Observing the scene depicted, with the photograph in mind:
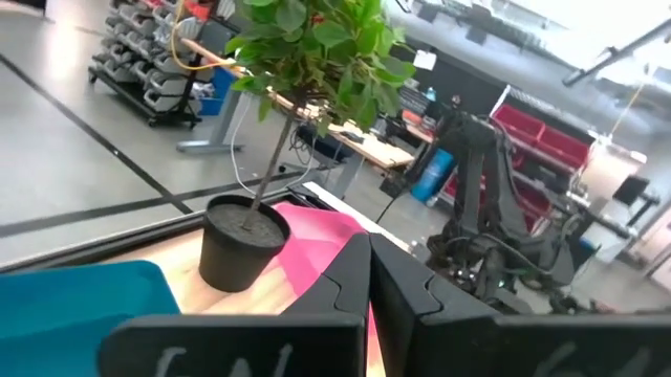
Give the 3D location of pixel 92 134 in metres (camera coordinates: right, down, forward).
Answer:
(-1.876, -0.439, 2.567)

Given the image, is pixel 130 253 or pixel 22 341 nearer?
pixel 22 341

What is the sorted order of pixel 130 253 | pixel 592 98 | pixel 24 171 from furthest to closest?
pixel 592 98
pixel 24 171
pixel 130 253

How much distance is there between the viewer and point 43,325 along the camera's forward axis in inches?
12.77

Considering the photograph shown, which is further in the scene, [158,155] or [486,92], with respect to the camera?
[486,92]

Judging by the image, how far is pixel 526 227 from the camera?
604mm

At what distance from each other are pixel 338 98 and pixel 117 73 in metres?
3.742

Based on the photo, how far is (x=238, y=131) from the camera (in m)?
3.937

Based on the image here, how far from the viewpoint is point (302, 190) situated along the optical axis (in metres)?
0.864

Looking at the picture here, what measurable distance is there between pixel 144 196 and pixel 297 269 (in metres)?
2.055

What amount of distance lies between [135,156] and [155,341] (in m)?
2.981

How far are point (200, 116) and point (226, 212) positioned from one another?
358.7cm

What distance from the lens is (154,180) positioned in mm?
2418

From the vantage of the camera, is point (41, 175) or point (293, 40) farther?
point (41, 175)

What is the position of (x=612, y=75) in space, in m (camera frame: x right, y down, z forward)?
(3.323, -1.406, 4.060)

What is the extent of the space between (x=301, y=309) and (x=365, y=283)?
0.016 metres

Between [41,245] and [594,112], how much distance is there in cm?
539.4

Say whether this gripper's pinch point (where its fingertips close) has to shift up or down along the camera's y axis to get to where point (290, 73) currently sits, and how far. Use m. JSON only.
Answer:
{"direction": "up", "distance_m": 0.150}

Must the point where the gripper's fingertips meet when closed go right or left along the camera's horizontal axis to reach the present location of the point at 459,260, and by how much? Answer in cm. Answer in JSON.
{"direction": "right", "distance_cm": 22.8}

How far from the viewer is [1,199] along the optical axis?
1.678m

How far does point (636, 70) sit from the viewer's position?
3.937 meters

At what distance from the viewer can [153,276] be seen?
1.211 feet

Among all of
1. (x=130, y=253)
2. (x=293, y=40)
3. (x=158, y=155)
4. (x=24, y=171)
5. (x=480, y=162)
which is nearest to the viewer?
(x=293, y=40)

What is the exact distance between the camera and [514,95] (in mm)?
4401

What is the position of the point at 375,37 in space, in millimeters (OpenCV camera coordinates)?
(37, -154, 335)

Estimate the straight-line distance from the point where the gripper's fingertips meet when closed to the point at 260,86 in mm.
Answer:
354

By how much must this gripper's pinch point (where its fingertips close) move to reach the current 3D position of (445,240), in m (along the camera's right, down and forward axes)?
(0.212, 0.082, 0.597)
